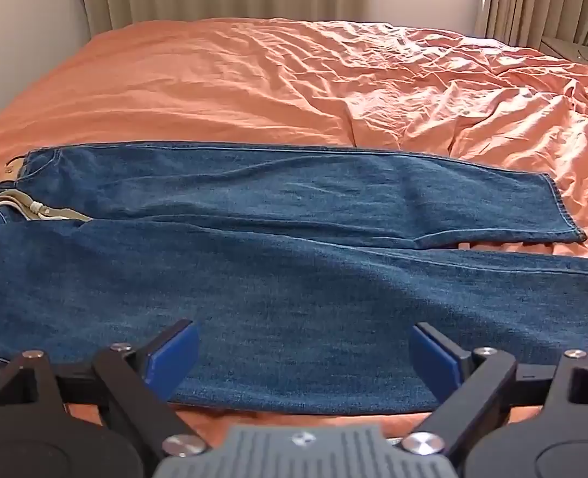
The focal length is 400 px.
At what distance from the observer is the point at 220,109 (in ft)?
2.42

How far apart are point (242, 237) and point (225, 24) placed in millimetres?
986

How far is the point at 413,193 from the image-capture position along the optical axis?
567mm

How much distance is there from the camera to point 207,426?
1.097 ft

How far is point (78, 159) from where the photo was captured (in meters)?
0.61

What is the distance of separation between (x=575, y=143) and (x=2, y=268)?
1015 millimetres

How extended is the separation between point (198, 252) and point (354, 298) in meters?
0.18

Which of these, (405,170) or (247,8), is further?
(247,8)

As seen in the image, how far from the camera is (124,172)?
60.6cm

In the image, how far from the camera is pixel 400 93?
840 millimetres

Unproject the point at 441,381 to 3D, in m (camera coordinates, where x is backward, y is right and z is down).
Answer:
(-0.100, 0.040, 0.039)

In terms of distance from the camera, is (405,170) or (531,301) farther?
(405,170)

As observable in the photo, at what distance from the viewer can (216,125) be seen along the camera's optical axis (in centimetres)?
68.1

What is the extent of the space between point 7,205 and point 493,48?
50.67 inches

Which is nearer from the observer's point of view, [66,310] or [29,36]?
[66,310]

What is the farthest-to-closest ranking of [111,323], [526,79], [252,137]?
1. [526,79]
2. [252,137]
3. [111,323]

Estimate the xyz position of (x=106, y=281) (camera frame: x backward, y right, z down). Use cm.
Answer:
(-43.6, -21.9, 5.1)

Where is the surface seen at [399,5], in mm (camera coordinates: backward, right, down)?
(-1625, 489, -1094)

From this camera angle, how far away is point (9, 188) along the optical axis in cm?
55.7

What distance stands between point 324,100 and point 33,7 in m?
1.49

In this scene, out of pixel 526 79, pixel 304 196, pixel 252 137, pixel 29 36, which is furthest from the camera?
pixel 29 36

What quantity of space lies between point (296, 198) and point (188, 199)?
0.497ft

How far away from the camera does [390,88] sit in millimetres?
839
